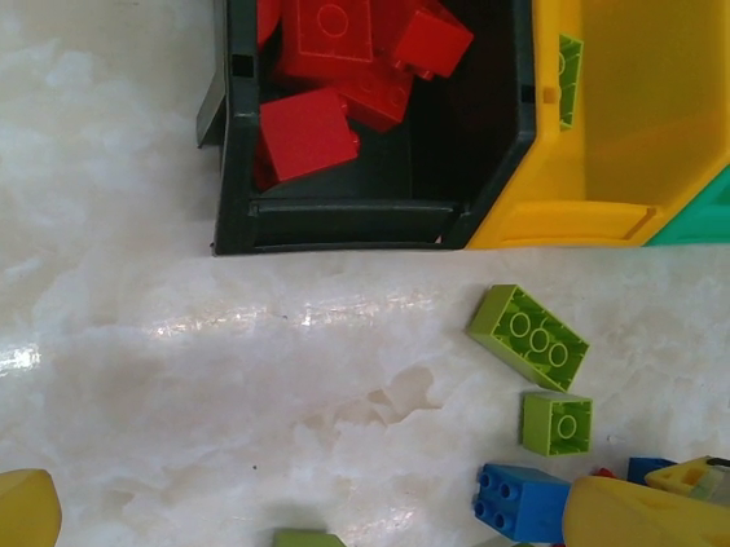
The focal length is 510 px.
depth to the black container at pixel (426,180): 0.253 m
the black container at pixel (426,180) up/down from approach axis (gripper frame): Up by 0.021 m
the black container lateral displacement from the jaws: Right by 0.057 m
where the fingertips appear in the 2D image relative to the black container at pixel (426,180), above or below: Below
